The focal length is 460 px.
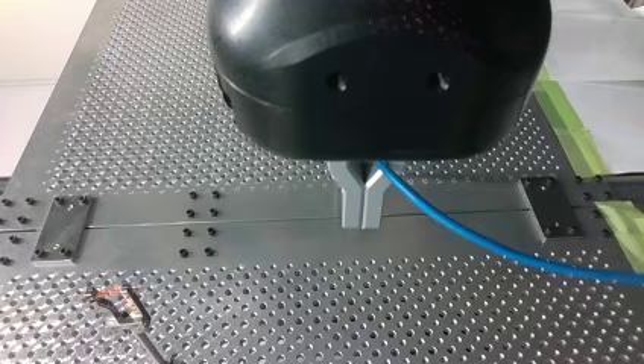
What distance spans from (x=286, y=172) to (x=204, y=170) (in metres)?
0.12

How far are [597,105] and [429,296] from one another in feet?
1.51

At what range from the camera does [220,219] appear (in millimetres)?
597

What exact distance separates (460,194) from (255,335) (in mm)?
325

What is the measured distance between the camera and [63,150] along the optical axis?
0.67 meters

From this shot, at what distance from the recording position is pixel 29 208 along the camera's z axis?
60.4 centimetres

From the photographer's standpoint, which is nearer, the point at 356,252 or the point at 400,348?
the point at 400,348

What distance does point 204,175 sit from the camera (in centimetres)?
64.5

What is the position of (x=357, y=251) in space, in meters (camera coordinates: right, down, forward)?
(0.037, 0.067, 0.567)

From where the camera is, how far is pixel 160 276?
0.54 m

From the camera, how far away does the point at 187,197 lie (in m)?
0.62

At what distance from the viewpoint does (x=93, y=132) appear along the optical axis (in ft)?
2.28

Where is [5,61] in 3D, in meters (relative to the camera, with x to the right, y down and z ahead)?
(-0.812, -0.341, 1.161)

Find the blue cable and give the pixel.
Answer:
(488, 244)

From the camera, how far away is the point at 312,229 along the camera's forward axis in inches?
23.12

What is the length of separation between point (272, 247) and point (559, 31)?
2.306 feet

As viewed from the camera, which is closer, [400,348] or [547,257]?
[400,348]

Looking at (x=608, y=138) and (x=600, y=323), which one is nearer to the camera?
(x=600, y=323)
